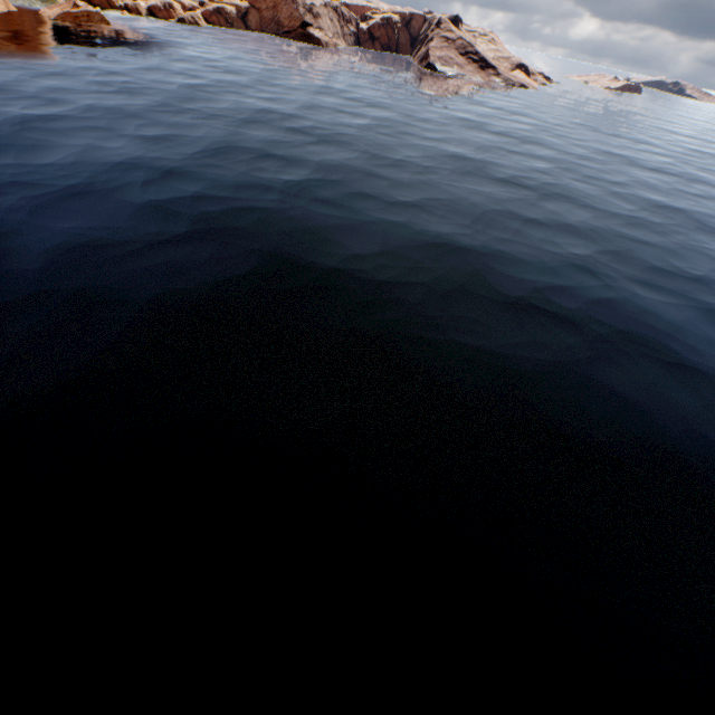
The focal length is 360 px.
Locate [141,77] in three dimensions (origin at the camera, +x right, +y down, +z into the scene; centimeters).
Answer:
(-2337, -3026, 3866)

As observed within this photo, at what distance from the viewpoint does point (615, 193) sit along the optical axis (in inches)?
1353

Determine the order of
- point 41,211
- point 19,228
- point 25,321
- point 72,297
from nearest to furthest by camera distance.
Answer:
point 25,321 < point 72,297 < point 19,228 < point 41,211

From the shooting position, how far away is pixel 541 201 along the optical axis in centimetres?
2939

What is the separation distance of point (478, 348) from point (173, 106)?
119 feet

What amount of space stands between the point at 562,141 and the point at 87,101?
54.9m

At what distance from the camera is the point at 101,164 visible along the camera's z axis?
21.7m

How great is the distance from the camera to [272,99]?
40.5 m

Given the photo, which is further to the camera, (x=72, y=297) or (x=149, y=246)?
(x=149, y=246)

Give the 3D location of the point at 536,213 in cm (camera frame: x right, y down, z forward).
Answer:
(1362, -1090, 2716)

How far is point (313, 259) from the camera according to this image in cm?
1770

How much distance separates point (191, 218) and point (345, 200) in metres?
9.74

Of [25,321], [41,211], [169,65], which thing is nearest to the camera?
[25,321]

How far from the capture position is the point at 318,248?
1856 cm

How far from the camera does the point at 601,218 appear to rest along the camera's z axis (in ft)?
94.0

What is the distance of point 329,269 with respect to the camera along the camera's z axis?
17281 millimetres

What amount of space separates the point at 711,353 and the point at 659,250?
40.1 ft

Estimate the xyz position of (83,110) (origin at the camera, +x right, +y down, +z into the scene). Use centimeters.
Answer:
(-2177, -1964, 2838)

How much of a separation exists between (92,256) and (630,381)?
2321cm

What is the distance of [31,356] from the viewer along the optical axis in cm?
1118

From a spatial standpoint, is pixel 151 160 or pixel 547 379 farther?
pixel 151 160

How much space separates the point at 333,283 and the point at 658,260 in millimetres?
23064

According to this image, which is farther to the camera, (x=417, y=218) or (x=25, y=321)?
(x=417, y=218)
